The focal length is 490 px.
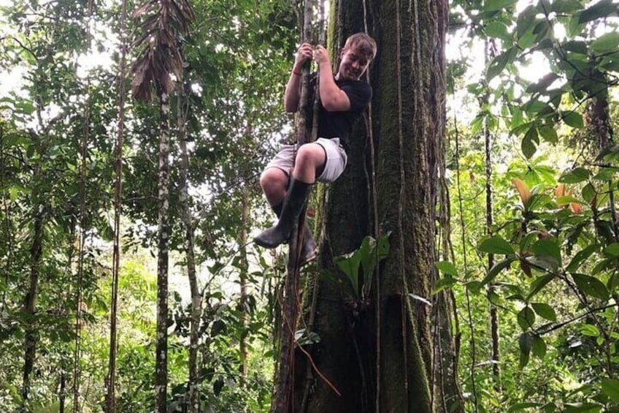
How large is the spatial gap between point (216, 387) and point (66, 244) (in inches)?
127

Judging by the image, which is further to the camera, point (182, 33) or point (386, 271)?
point (182, 33)

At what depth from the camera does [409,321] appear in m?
2.24

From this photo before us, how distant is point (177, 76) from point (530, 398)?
469 centimetres

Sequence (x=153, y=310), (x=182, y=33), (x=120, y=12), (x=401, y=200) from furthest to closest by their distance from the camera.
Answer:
(x=153, y=310) > (x=120, y=12) > (x=182, y=33) > (x=401, y=200)

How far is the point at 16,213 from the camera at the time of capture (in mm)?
4578

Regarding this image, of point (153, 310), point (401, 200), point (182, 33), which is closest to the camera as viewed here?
point (401, 200)

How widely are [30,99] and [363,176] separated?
3.57m

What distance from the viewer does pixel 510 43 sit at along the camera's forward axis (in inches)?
95.3

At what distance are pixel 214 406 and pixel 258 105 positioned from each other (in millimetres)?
3467

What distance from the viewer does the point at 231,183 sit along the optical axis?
17.2 ft

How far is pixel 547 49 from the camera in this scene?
5.86 feet

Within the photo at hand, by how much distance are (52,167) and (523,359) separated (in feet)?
12.3

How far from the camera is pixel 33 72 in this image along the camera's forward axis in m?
4.52

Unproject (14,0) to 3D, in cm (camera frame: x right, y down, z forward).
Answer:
(-320, -223, 527)

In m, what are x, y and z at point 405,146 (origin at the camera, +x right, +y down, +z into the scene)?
(0.50, -0.31, 2.54)

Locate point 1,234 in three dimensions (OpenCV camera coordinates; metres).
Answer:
(-2.66, 0.24, 4.18)

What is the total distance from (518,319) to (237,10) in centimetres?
419

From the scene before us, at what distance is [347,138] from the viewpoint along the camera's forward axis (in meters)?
2.52

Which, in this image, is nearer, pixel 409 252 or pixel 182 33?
pixel 409 252

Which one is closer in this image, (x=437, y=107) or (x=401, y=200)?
(x=401, y=200)

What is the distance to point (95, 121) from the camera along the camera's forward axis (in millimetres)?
4605

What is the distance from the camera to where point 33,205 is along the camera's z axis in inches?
156
